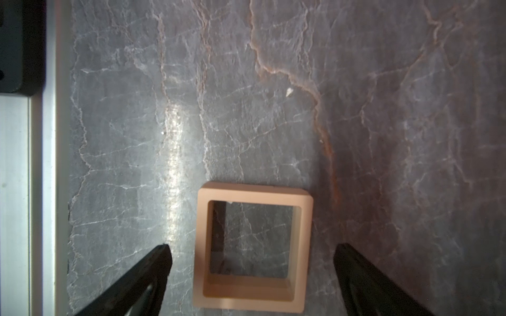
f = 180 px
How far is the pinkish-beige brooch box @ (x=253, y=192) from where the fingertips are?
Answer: about 3.1 centimeters
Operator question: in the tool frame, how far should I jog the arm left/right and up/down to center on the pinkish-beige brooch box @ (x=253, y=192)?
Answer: right by 0.1 centimeters, up by 2.2 centimeters
